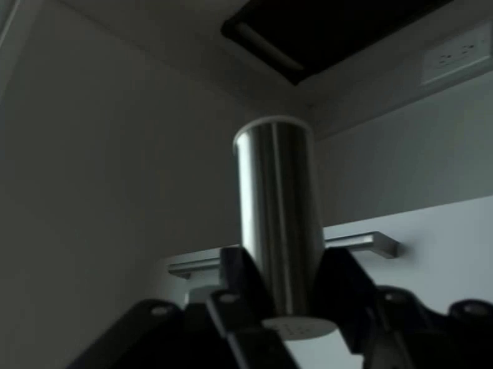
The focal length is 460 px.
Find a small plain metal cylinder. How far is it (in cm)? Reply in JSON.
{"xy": [273, 142], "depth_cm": 17.2}
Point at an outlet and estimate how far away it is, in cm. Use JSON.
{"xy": [465, 50], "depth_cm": 79.6}
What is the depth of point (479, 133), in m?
0.743
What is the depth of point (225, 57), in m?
0.975
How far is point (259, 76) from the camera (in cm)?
101.3
